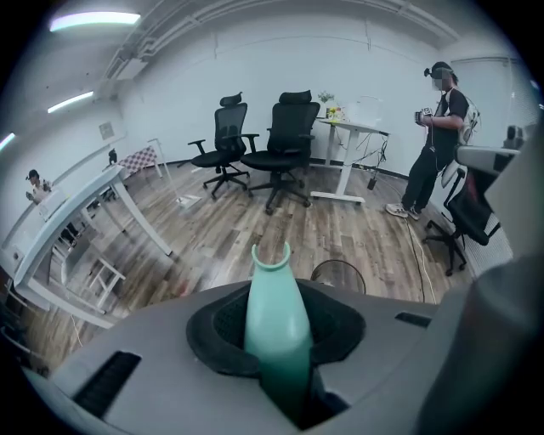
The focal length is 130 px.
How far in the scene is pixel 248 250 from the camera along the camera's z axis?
89.5cm

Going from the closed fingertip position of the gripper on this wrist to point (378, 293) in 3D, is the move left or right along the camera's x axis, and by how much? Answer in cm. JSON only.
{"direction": "right", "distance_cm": 64.6}

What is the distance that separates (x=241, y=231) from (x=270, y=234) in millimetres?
242

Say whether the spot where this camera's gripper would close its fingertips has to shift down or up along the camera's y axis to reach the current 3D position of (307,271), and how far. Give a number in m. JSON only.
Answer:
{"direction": "down", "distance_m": 0.283}

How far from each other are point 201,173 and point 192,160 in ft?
3.038

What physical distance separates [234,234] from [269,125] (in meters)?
2.031

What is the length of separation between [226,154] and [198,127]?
1.875 m

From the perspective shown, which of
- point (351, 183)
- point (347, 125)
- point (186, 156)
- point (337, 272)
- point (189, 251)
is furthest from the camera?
point (186, 156)

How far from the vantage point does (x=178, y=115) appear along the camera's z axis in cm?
200.6

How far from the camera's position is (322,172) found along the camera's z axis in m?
1.838

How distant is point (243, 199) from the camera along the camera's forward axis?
1.382 metres

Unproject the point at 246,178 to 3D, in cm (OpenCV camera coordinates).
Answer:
(-37.3, -57.0, 178.7)

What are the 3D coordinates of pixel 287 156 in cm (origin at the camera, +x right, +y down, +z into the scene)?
(13.0, -53.1, 103.7)

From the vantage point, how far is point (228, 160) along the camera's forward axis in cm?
130.1

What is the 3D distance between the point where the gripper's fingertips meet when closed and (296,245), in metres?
0.825

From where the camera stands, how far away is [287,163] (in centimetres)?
87.2

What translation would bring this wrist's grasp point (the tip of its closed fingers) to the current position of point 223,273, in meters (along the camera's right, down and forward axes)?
(-0.333, 0.315, 0.658)

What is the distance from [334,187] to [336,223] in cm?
66.2

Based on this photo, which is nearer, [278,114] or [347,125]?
[347,125]

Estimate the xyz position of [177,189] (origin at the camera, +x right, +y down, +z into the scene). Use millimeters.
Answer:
(-1521, -463, 1735)

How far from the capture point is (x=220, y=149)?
1.528 meters

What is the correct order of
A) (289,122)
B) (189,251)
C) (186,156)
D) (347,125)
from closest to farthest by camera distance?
(347,125) → (189,251) → (289,122) → (186,156)

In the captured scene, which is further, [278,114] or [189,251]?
[278,114]

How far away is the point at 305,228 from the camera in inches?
40.19

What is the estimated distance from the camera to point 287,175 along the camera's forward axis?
1.807 metres

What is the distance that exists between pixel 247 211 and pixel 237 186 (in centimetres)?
56.7

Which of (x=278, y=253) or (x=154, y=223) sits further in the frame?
(x=154, y=223)
